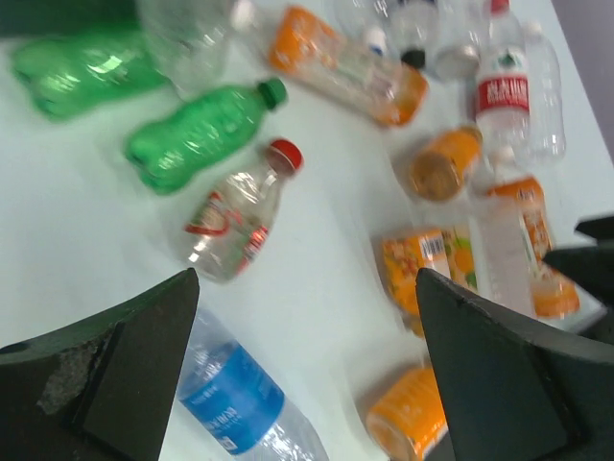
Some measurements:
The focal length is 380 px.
If a tool sits on the left side of the orange bottle at pixel 380,86 in the camera's view and pushes it sideways, will the orange bottle at pixel 380,86 move away from the gripper?
Answer: yes
From the camera's view, to catch the orange bottle at pixel 380,86 before it topples sideways into the green bottle at pixel 212,127, put the support on its right or left side?
Answer: left
If the robot kept only the right half of the image, would the green bottle at pixel 212,127 still be visible?
Answer: no
